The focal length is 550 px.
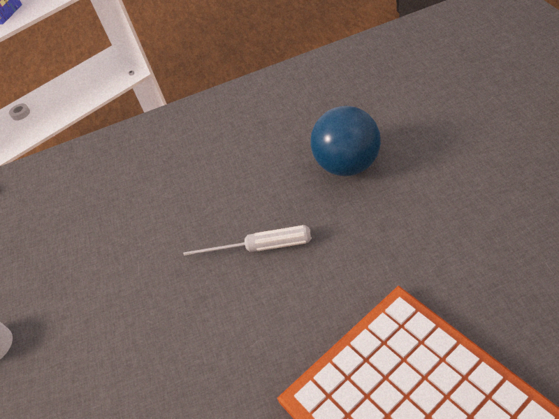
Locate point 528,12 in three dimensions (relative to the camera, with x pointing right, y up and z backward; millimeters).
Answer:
(298, 236, -657)

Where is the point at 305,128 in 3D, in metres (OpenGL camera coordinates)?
(0.029, 0.089, -0.599)

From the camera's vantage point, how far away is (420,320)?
1.349 feet

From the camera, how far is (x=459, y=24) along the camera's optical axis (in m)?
0.669

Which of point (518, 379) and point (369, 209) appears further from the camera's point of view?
point (369, 209)

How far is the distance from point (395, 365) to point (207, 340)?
15.5 cm

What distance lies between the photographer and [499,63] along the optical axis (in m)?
0.608

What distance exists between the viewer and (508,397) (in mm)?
365

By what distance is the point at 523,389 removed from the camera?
36.9cm

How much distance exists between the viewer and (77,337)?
1.570 feet

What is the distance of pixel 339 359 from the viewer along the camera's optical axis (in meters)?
0.404

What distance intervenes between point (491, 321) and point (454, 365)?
0.057 metres

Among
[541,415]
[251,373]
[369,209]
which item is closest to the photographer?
[541,415]

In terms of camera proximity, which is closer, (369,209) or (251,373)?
(251,373)

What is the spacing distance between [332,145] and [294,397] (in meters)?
0.222

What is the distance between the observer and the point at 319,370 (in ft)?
1.325

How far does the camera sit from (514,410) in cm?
35.9

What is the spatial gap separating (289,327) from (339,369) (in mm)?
62

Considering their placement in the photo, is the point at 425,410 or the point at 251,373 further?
the point at 251,373

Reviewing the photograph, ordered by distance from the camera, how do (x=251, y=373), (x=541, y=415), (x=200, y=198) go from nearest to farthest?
1. (x=541, y=415)
2. (x=251, y=373)
3. (x=200, y=198)

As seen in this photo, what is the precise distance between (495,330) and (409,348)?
0.071 metres

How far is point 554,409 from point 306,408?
0.534 feet

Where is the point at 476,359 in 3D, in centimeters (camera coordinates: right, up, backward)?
(13.8, -10.5, -38.5)
